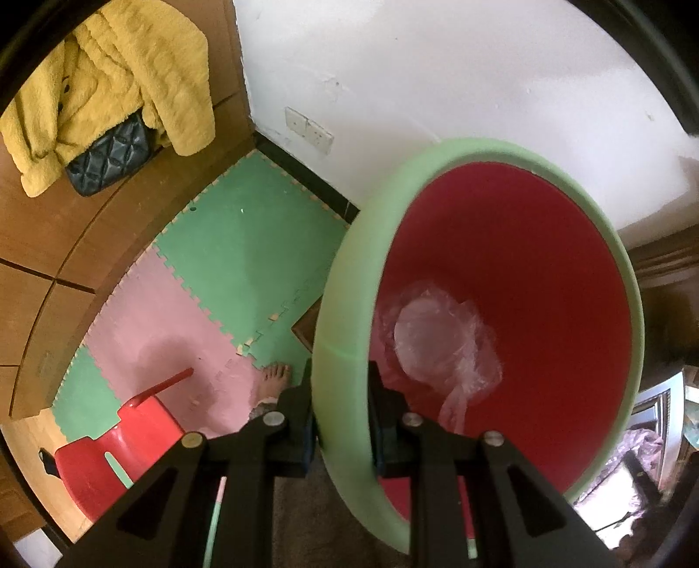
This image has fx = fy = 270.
How far away does the spot at pixel (208, 268) sit from the point where this was shot, in cm?
85.4cm.
Depth-wise, the spot at pixel (532, 390) or the spot at pixel (153, 121): which comes first?
The spot at pixel (532, 390).
What distance separates the spot at pixel (532, 390) from the spot at pixel (153, 121), in cm?
72.0cm.
Which sits in front relative to the camera, the spot at pixel (497, 386) or the spot at pixel (240, 183)?
The spot at pixel (497, 386).
Which is the more faraway one, the spot at pixel (113, 301) or the spot at pixel (552, 288)?
The spot at pixel (113, 301).
